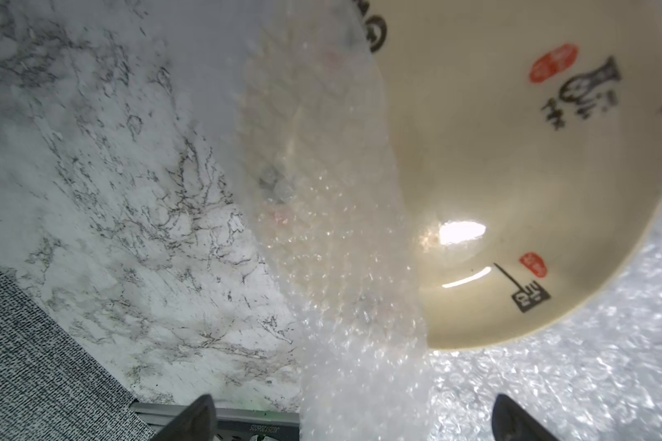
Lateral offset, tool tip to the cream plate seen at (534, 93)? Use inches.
Right 2.5 in

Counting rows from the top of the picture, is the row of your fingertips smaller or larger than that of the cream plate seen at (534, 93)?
Larger

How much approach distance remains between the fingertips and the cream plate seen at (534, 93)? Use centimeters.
4.2 cm

